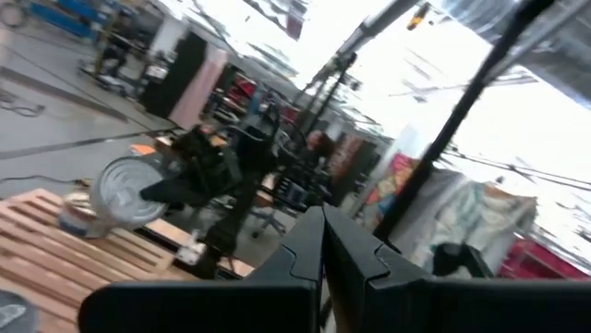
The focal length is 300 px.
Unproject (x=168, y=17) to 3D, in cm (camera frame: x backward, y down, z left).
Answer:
(-476.5, -244.0, 206.9)

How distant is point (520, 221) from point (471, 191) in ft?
2.409

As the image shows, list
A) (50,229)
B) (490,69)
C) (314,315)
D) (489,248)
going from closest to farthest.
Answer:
(314,315) < (50,229) < (490,69) < (489,248)

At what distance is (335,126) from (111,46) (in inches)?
153.51

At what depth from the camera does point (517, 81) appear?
3.190 m

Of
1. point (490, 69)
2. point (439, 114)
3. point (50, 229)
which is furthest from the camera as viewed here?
point (439, 114)

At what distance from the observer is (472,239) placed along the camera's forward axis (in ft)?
8.656

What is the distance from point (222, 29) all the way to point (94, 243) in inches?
193.51

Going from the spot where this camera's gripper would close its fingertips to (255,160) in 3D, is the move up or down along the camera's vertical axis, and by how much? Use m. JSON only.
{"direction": "up", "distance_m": 0.033}

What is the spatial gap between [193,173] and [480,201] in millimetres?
3068

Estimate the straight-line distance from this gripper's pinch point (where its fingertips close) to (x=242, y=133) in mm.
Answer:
358

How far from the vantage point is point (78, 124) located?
339.1 cm

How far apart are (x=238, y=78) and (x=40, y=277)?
4748mm

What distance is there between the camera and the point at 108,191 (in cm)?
40.6

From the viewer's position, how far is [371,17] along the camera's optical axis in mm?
2413

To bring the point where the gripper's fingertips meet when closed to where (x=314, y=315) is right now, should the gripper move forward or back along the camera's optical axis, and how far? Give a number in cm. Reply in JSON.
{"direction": "back", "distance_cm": 7.2}

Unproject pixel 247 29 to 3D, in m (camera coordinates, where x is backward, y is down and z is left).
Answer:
(-4.669, -2.192, 0.774)

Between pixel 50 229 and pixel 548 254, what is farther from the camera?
pixel 548 254

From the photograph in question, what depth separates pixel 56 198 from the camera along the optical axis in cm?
51.0

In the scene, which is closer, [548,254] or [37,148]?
[37,148]

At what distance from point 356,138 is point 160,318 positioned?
5.053 m

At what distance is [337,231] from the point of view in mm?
82

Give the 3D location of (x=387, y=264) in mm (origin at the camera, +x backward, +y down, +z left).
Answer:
(-63, 20, -19)

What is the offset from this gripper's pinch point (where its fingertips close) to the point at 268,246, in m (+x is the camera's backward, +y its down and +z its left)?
(-3.262, 0.850, 0.337)

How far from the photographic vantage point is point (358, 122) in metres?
4.920

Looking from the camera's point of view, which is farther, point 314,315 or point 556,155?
point 556,155

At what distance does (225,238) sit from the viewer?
79.3 centimetres
